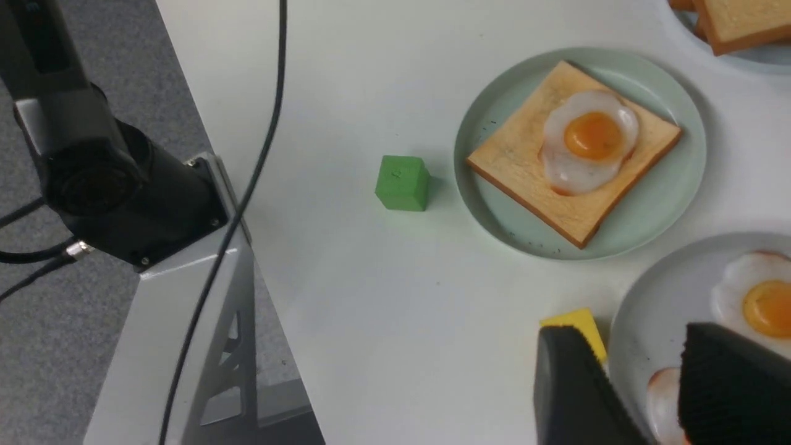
the green block near 402,182 depth value - 44.9 centimeters
width across the green block near 402,182 - 4.5 centimeters
